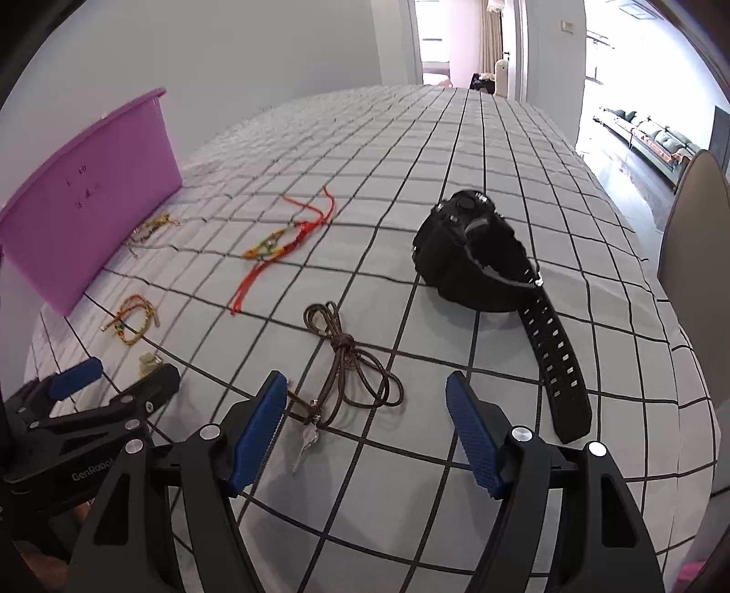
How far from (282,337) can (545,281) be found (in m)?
0.165

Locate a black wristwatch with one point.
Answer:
(474, 259)

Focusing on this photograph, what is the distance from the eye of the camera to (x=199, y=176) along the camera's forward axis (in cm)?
37.8

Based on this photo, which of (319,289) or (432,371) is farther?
(319,289)

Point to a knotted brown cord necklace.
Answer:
(351, 365)

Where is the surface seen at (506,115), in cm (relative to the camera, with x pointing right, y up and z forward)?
(29.7, 41.5, 42.9)

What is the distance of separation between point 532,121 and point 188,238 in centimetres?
64.0

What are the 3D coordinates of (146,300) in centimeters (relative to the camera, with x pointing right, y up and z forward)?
(-19.4, 1.0, 19.2)

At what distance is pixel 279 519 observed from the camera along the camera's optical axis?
0.303 feet

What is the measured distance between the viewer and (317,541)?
86 millimetres

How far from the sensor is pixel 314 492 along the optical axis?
10.0cm

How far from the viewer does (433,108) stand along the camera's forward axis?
1.488 feet

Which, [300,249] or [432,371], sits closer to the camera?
[432,371]

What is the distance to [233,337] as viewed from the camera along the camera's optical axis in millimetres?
156

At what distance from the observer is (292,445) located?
114 mm

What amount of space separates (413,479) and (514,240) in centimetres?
13.3

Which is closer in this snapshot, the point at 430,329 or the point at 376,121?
the point at 430,329

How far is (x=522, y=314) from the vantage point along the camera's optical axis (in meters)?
0.137

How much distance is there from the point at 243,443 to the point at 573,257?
0.226 m
